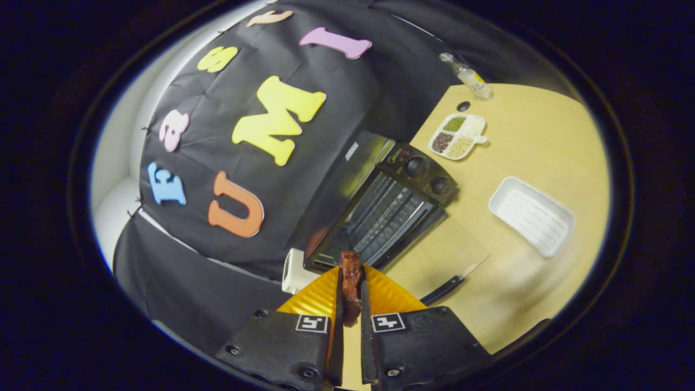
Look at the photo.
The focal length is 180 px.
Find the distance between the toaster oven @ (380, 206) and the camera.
Looks like 48.3 centimetres.

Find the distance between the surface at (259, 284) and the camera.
Looks like 80.1 centimetres.

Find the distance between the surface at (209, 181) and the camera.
Looks like 60.6 centimetres.

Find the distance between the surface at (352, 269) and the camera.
Looks like 11.7 centimetres.

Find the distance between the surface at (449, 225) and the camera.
Looks like 32.3 centimetres.

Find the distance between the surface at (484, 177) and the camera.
Looks like 29.0 centimetres.

